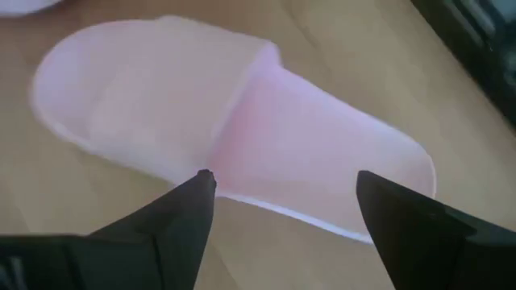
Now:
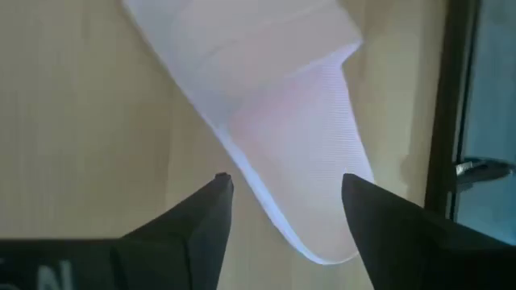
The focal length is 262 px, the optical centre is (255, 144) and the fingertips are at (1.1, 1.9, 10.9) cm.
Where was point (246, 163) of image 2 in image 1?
[264, 202]
